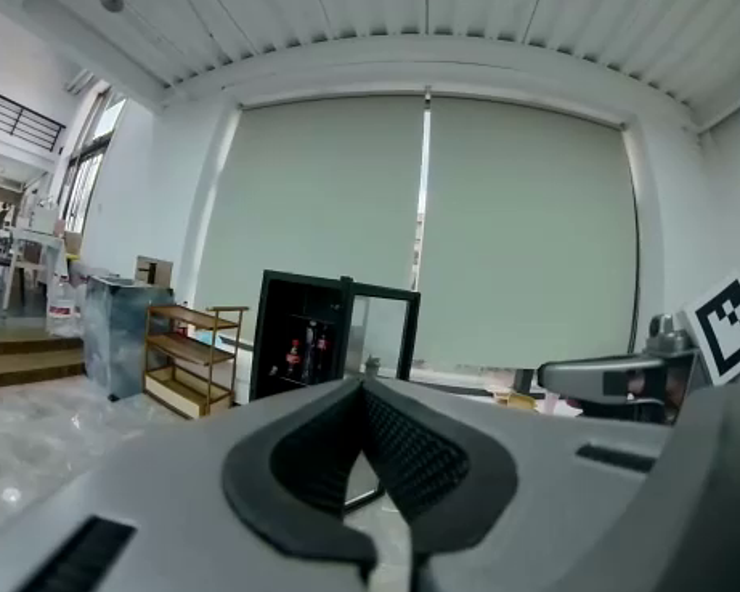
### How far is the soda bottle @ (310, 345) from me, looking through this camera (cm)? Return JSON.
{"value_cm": 118.5}

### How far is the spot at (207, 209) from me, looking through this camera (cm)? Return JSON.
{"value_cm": 176.6}

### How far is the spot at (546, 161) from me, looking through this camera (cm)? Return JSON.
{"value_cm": 139.9}

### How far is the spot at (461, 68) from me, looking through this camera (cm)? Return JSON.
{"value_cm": 127.3}

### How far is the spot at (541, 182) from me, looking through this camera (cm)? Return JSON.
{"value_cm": 141.2}

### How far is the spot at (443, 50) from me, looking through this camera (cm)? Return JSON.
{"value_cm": 121.3}

